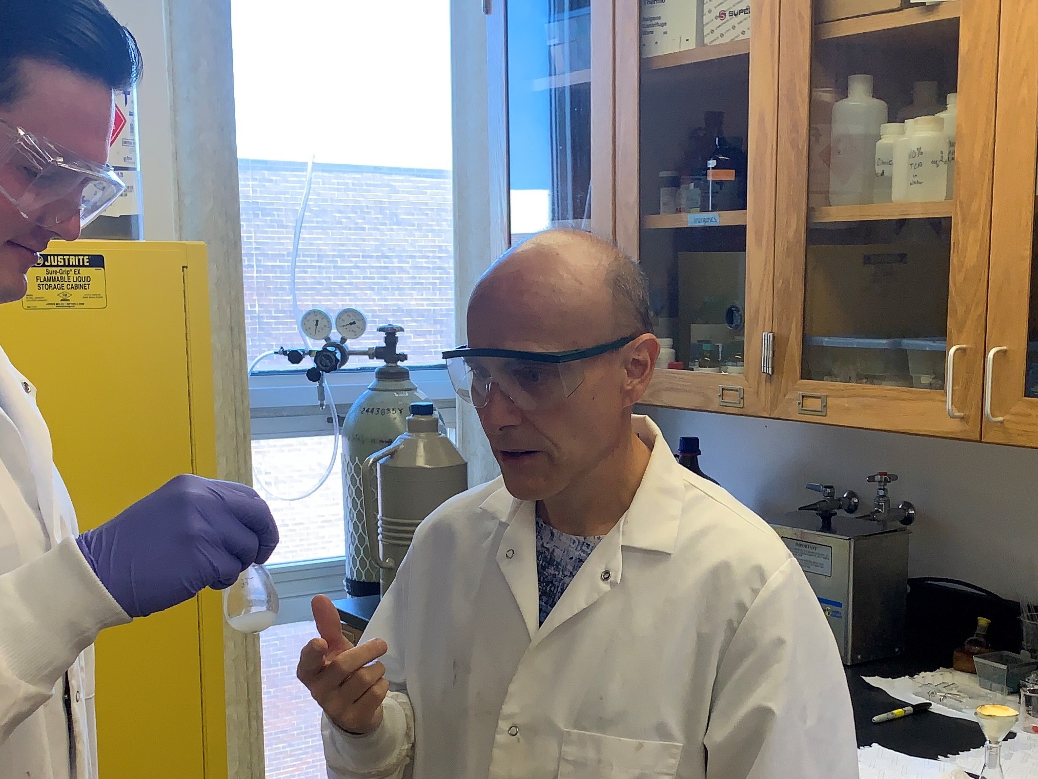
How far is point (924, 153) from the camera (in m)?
1.97
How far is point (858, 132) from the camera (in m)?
2.10
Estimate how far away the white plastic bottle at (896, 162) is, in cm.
202.1
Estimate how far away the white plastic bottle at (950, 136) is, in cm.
192.0
